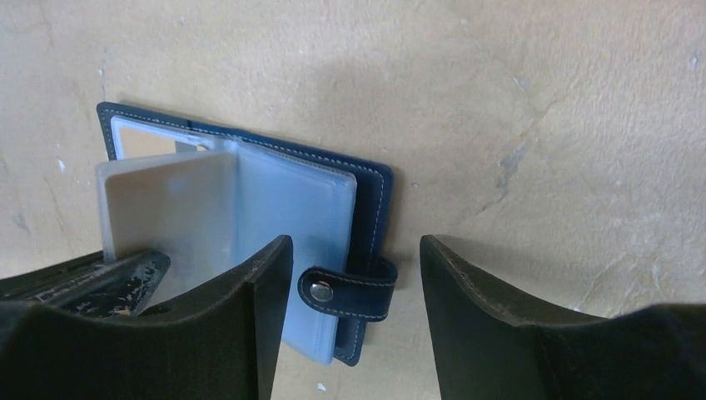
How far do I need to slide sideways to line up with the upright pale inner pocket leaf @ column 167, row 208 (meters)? 0.078 meters to the left
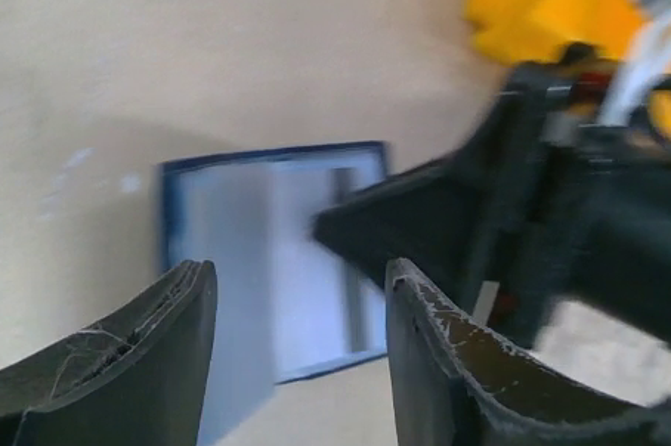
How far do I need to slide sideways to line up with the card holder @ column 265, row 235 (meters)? 0.021 meters to the left
